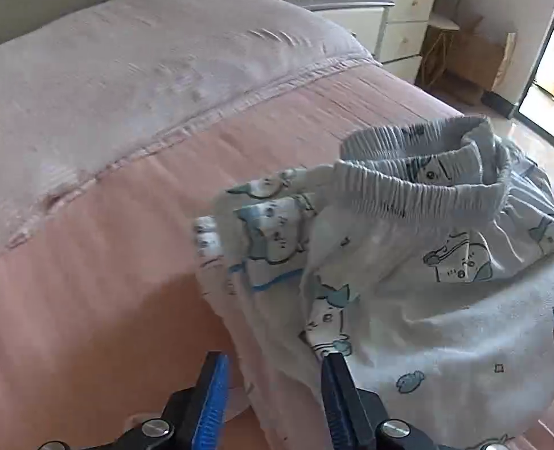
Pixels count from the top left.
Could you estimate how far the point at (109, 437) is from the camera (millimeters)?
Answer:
165 millimeters.
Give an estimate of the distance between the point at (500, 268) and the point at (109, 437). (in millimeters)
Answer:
257 millimeters.
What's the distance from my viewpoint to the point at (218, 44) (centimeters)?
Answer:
43 centimeters.
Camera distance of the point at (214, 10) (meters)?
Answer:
0.49 meters.
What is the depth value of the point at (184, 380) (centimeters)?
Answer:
20 centimeters.
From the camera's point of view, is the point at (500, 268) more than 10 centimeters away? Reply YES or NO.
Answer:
YES.
